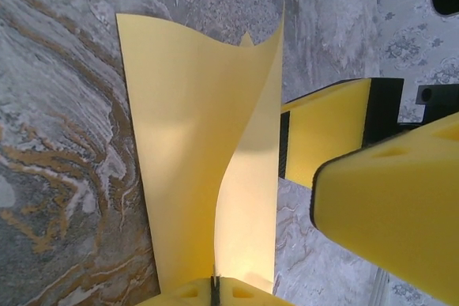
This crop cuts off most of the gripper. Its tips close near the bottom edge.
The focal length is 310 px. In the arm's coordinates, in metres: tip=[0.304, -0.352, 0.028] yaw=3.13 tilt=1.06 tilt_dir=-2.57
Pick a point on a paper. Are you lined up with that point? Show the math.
Paper: at (191, 132)
Going straight down, the gripper lands at: (178, 289)
Offset right in the picture ≈ -0.001 m
Offset up in the picture ≈ 0.051 m
Picture right, in the arm's axes = (cos(yaw), sin(yaw)) = (cos(3.13), sin(3.13)) = (-1.000, 0.012)
Picture up, in the arm's axes = (-sin(yaw), cos(yaw)) = (-0.012, -1.000)
Move = offset right * picture right + offset up * picture up = -0.001 * (-1.000, 0.012) + 0.051 * (-0.012, -1.000) = (0.000, -0.051) m
Target = tip + move = (0.304, -0.352) + (0.000, -0.051) = (0.304, -0.403) m
Distance to move = sqrt(0.000^2 + (-0.051)^2) = 0.051 m
Lined up (within 0.02 m)? 0.051 >= 0.02, so no
